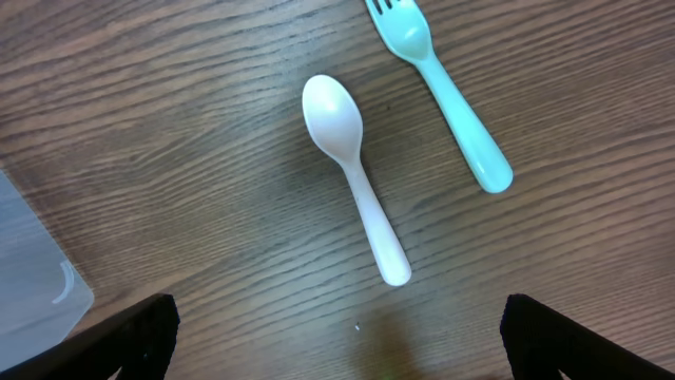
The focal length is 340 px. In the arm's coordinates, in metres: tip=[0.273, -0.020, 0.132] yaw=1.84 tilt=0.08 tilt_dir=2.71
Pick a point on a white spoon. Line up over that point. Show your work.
White spoon: pixel (333, 121)
Where the gripper would land: (324, 165)
Error right in the picture ≈ 0.005 m
Error up in the picture ≈ 0.031 m
Picture right, in the arm's axes = (cos(yaw), sin(yaw)) = (cos(1.84), sin(1.84)) = (-0.266, 0.964)
Picture up, in the arm's axes = (-sin(yaw), cos(yaw)) = (-0.964, -0.266)
Move = error right × picture right + error up × picture up = 0.005 × (-0.266, 0.964) + 0.031 × (-0.964, -0.266) = (-0.031, -0.003) m
New position = tip + move = (0.273, -0.020) + (-0.031, -0.003) = (0.242, -0.023) m
Distance to move = √((-0.031)² + (-0.003)²) = 0.031 m
Lined up before the move (within 0.02 m)? 0.031 ≥ 0.02, so no
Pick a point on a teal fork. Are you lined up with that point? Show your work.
Teal fork: pixel (399, 20)
Where the gripper would land: (324, 165)
Error right in the picture ≈ 0.041 m
Error up in the picture ≈ 0.086 m
Picture right, in the arm's axes = (cos(yaw), sin(yaw)) = (cos(1.84), sin(1.84)) = (-0.266, 0.964)
Picture up, in the arm's axes = (-sin(yaw), cos(yaw)) = (-0.964, -0.266)
Move = error right × picture right + error up × picture up = 0.041 × (-0.266, 0.964) + 0.086 × (-0.964, -0.266) = (-0.094, 0.017) m
New position = tip + move = (0.273, -0.020) + (-0.094, 0.017) = (0.179, -0.003) m
Distance to move = √((-0.094)² + 0.017²) = 0.096 m
Lined up (within 0.02 m)? 0.096 ≥ 0.02, so no
